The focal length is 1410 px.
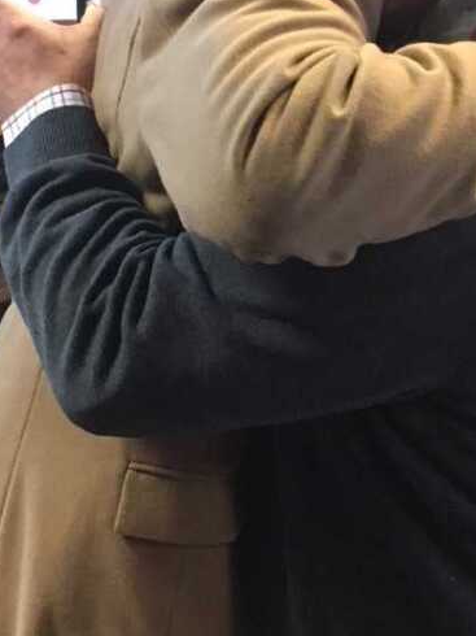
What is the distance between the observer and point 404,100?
0.85 metres

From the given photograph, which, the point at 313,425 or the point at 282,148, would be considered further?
the point at 313,425

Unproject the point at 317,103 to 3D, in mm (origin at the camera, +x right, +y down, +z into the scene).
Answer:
(47, -126, 830)

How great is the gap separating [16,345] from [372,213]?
0.41 m

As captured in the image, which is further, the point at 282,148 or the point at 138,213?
the point at 138,213

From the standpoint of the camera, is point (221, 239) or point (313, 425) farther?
point (313, 425)

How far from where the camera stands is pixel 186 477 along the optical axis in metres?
1.09

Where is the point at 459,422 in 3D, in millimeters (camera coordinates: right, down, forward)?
(162, 76, 1021)

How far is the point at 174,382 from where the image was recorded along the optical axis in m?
0.96

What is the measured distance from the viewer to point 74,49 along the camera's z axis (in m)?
1.17

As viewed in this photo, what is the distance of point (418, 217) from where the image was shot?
874 mm

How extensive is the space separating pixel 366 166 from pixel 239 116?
0.27 ft

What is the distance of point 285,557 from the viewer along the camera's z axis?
113 cm

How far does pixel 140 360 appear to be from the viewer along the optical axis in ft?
3.11

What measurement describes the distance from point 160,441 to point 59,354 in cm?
13

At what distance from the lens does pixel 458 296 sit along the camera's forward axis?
940 mm

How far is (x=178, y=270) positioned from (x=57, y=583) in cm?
29

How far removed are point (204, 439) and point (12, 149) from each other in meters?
0.27

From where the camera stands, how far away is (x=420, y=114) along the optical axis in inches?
33.5

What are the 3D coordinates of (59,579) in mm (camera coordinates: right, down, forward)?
(-136, 199, 1090)

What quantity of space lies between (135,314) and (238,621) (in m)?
0.33
